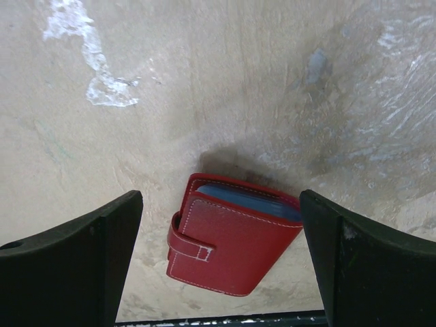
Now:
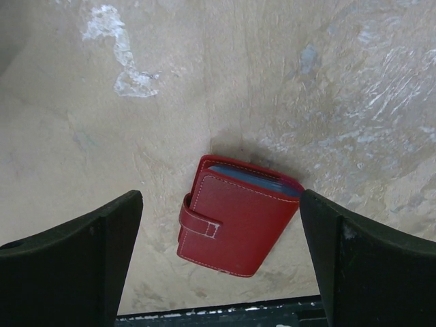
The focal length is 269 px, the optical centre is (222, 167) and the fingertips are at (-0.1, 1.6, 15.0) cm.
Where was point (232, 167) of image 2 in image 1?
[226, 186]
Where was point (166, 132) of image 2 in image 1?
[150, 145]
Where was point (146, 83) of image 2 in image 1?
[123, 91]
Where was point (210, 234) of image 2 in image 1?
[202, 257]
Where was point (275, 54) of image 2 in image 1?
[276, 60]
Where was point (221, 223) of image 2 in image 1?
[214, 247]
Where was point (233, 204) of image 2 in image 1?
[227, 229]
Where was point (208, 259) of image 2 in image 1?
[200, 280]
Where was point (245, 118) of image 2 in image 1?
[240, 132]
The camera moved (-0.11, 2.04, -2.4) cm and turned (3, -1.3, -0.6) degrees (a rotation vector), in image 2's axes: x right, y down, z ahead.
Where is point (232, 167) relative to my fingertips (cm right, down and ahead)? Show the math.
Match in image 1: (226, 186)
Lens distortion: small
With the camera's turn undone = (226, 186) rotated by (-3, 1.3, 0.6) degrees = (232, 200)
Shift in y = 200 - 167 = 33 px
Pixels from centre = 200 - 167 = 33 px
Depth = (focal length * move down - pixels from centre * move ahead) / shift = (269 * 2.04 - 33 * (-2.4)) / 33 = (548.76 - (-79.2)) / 33 = 627.96 / 33 = 19.0 cm
Right of the camera = (x - centre x) * depth / focal length = (232 - 222) * 19.0 / 269 = 0.7 cm
Down from the camera = (y - centre y) * depth / focal length = (167 - 167) * 19.0 / 269 = 0.0 cm
Offset = (right, down, depth) - fingertips = (0.7, 0.0, 19.0) - (-0.1, 1.6, 15.0) = (0.8, -1.6, 4.0) cm
Would the fingertips close on that exact spot? no
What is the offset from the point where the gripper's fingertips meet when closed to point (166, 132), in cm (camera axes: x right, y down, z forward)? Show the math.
Match in image 1: (150, 145)
Lens distortion: small
With the camera's turn undone = (150, 145) rotated by (-3, 1.3, 0.6) degrees = (157, 159)
Shift in y = 159 - 132 = 27 px
Pixels from centre = 159 - 167 = -8 px
Depth = (focal length * move down - pixels from centre * move ahead) / shift = (269 * 2.04 - (-8) * (-2.4)) / 27 = (548.76 - 19.2) / 27 = 529.56 / 27 = 19.6 cm
Right of the camera = (x - centre x) * depth / focal length = (166 - 222) * 19.6 / 269 = -4.1 cm
Down from the camera = (y - centre y) * depth / focal length = (132 - 167) * 19.6 / 269 = -2.6 cm
Offset = (right, down, depth) - fingertips = (-4.1, -2.6, 19.6) - (-0.1, 1.6, 15.0) = (-4.0, -4.2, 4.6) cm
Would the fingertips close on that exact spot? no
